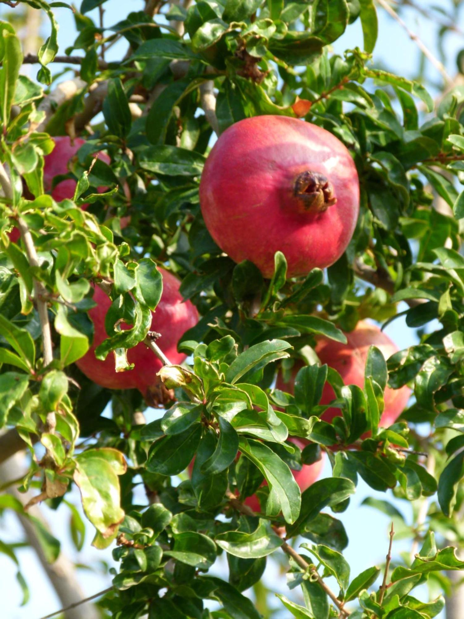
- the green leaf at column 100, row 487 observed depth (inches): 22
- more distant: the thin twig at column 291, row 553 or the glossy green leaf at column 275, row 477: thin twig
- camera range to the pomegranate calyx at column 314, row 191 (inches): 29
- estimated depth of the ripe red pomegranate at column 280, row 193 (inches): 29
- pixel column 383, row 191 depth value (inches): 33
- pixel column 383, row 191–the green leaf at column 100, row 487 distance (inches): 14
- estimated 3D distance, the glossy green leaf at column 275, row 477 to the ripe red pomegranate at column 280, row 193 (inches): 8
